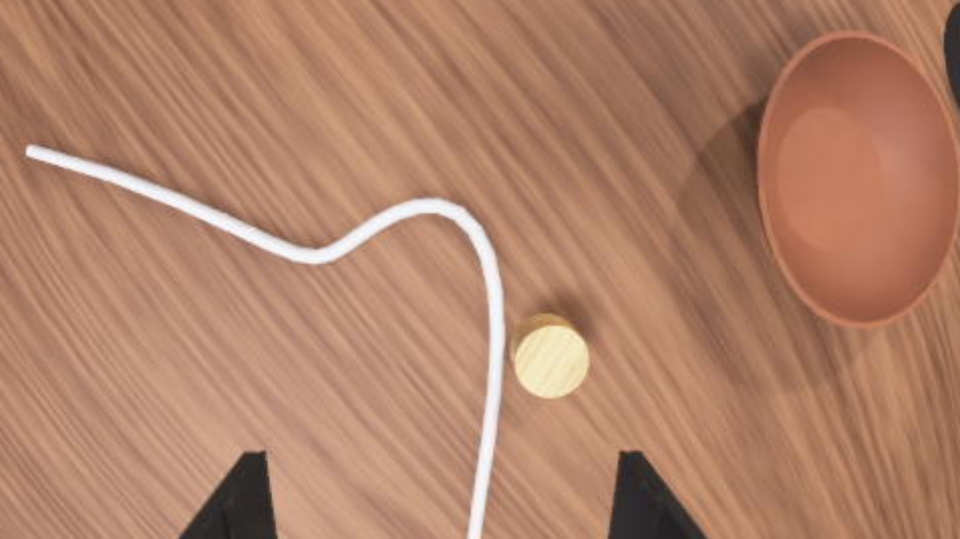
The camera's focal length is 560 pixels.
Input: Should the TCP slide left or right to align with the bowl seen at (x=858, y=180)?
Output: right
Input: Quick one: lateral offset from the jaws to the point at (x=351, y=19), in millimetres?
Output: 39mm left
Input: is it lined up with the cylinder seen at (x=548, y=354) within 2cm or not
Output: no
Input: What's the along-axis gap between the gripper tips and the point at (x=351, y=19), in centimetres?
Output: 13.0cm
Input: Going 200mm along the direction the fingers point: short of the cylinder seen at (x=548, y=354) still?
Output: no
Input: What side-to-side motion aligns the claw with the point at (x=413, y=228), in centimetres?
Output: 1.2cm left
